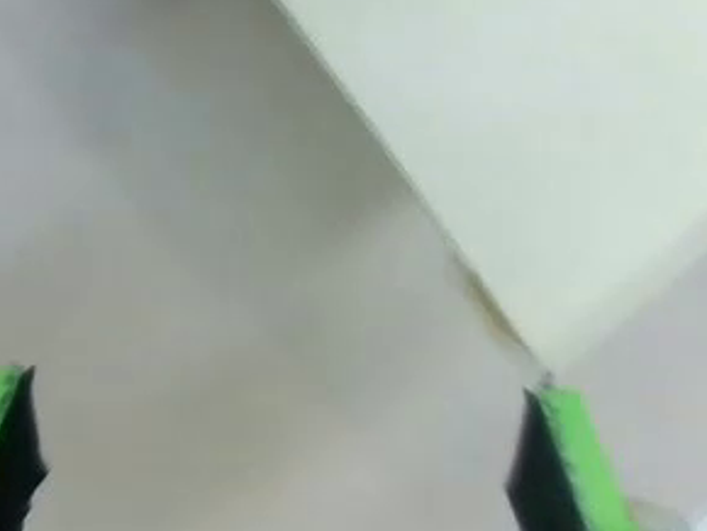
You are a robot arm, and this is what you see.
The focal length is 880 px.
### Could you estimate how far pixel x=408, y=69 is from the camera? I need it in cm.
13.7 centimetres from the camera.

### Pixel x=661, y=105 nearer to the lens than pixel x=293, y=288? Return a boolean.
True

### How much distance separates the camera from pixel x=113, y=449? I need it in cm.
26.6 centimetres.

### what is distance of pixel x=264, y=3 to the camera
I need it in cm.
Its depth is about 23.5 centimetres.

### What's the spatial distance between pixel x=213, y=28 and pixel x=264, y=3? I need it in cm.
Roughly 1.6 centimetres.

